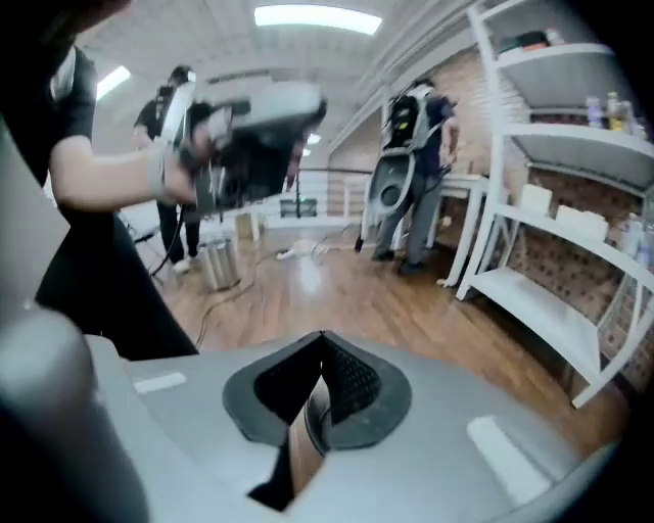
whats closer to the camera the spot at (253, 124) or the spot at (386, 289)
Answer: The spot at (253, 124)
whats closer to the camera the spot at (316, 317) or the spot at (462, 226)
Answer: The spot at (316, 317)
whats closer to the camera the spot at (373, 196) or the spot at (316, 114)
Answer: The spot at (316, 114)
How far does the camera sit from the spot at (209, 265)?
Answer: 84.7 centimeters
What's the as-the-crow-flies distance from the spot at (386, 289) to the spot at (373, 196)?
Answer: 66.3 centimeters
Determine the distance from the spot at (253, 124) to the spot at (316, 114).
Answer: 5.2 centimeters
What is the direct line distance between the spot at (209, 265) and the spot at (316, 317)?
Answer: 74.3 centimeters
